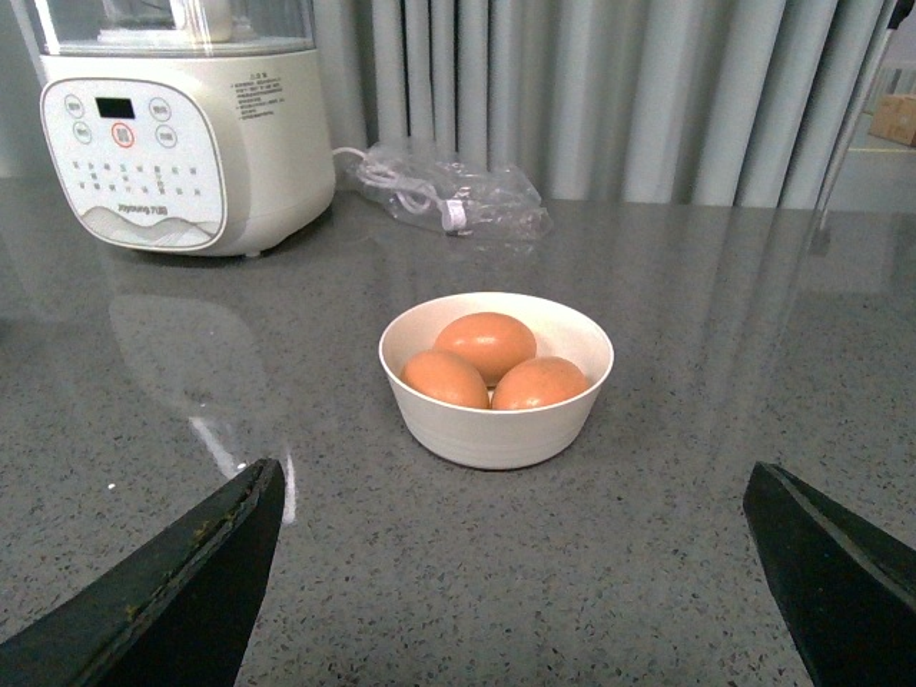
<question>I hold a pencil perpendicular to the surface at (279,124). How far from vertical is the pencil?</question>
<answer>86°.</answer>
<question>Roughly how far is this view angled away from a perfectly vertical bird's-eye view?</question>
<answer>60°.</answer>
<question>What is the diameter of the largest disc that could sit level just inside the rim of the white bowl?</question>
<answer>11.1 centimetres.</answer>
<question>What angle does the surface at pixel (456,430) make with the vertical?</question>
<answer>15°.</answer>
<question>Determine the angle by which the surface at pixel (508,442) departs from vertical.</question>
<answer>14°.</answer>
